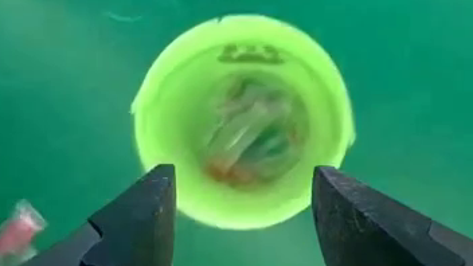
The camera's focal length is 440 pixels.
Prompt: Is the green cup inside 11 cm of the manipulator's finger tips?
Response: No

